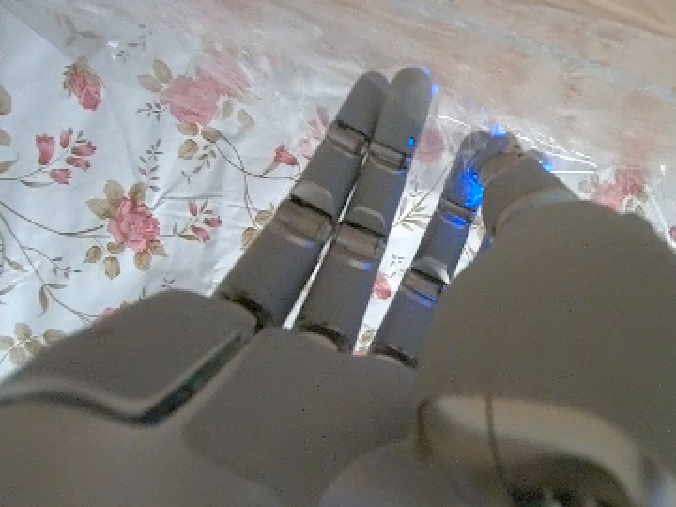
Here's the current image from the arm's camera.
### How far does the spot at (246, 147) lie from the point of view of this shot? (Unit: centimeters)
57cm

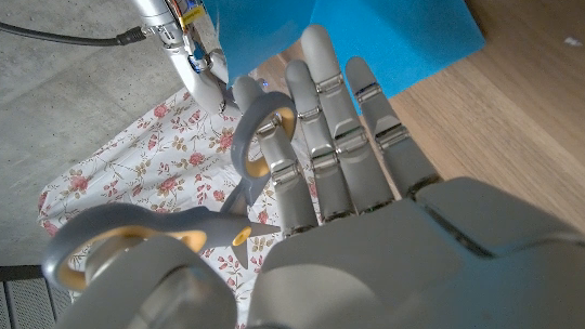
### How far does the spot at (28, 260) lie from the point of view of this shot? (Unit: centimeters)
141cm

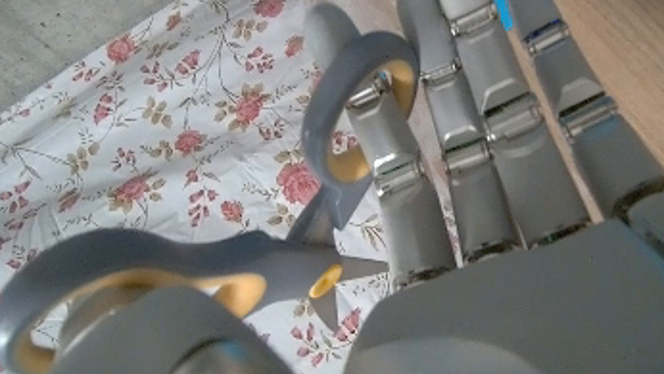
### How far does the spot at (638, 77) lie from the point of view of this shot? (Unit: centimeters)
19cm

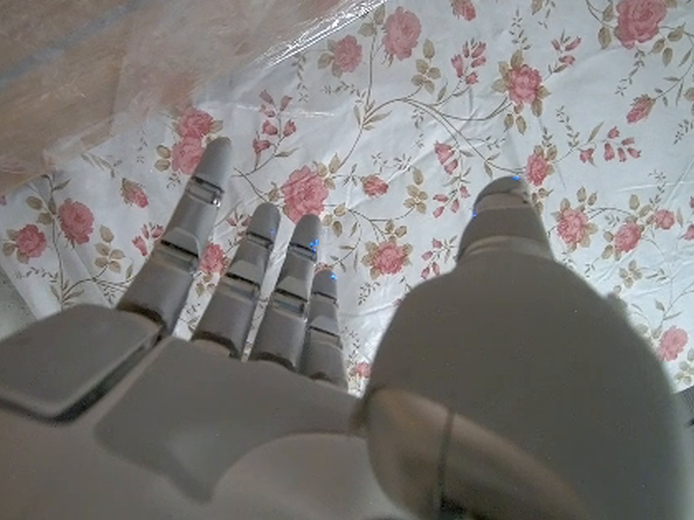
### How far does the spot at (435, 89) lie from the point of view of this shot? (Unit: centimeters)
63cm

